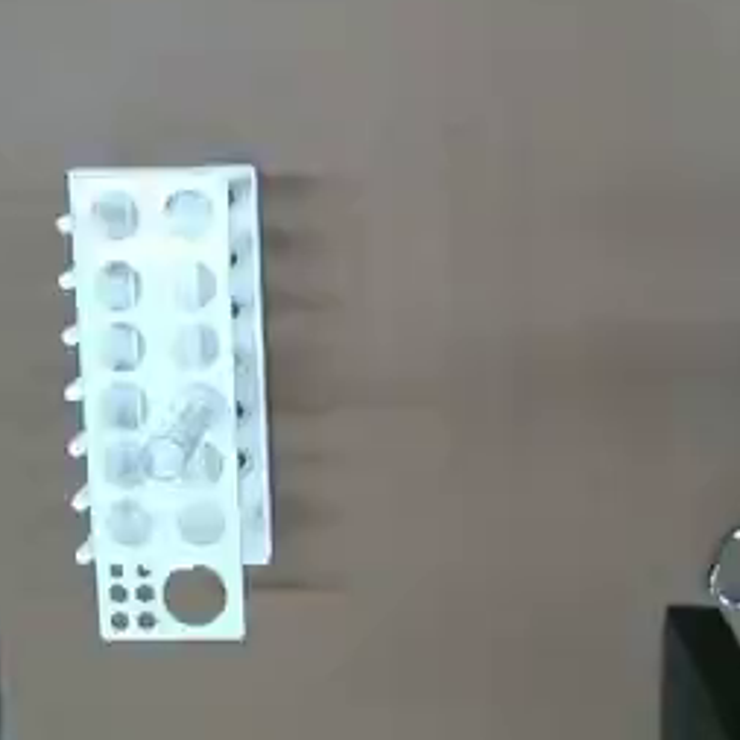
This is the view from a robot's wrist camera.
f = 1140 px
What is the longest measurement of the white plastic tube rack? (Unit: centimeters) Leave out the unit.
22.4
